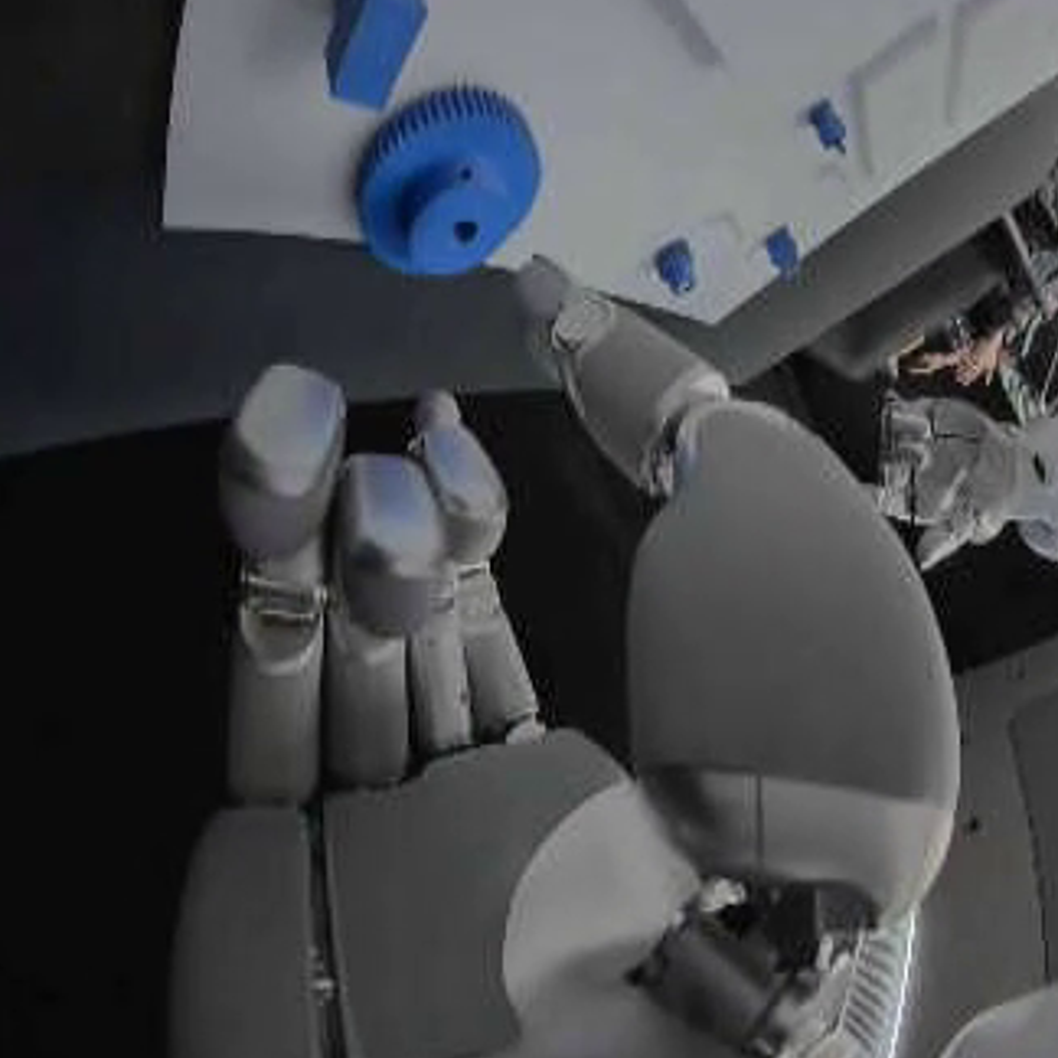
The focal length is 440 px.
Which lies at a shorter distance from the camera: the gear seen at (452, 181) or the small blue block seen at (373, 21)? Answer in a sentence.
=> When the gear seen at (452, 181) and the small blue block seen at (373, 21) are compared by distance to the camera, the closer is the small blue block.
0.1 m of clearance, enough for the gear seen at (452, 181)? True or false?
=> True.
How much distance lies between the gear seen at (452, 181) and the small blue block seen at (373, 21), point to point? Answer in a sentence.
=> The direct distance between the gear seen at (452, 181) and the small blue block seen at (373, 21) works out to 2 in.
